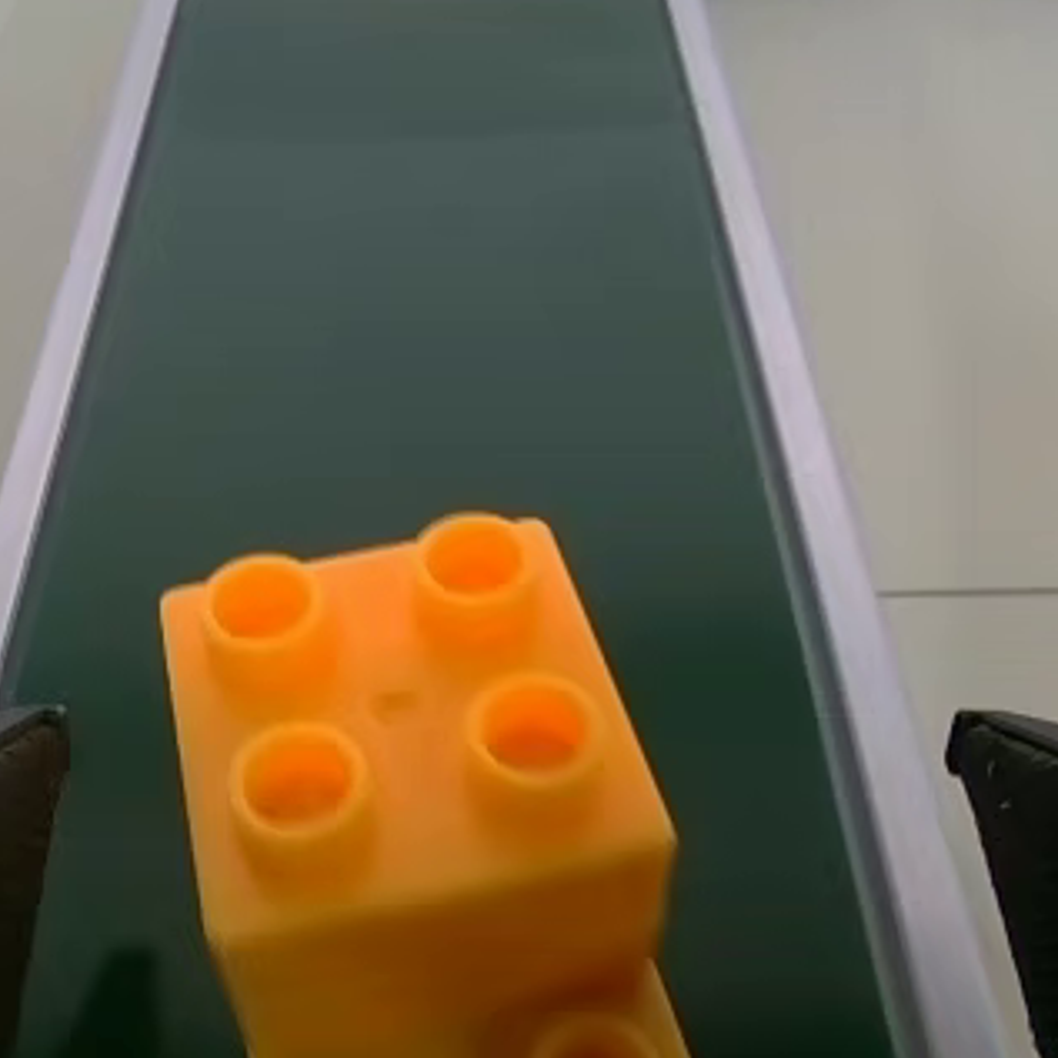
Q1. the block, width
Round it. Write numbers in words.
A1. three centimetres

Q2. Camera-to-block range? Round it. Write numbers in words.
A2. eight centimetres

